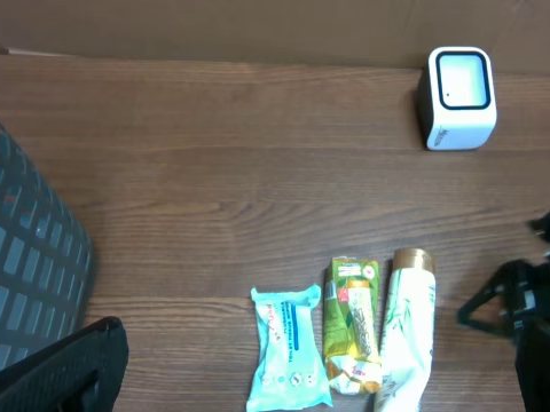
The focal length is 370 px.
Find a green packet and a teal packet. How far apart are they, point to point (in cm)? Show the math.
Green packet: pixel (353, 276), depth ~ 39.8 cm
Teal packet: pixel (289, 388), depth ~ 36.6 cm
Difference in the image plane ~ 12.4 cm
Depth difference = 39.8 - 36.6 = 3.2 cm
Distance = sqrt(difference in the image plane**2 + depth difference**2) = sqrt(12.4**2 + 3.2**2) = 12.8 cm
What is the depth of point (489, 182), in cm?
51.8
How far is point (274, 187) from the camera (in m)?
0.492
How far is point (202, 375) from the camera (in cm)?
38.9
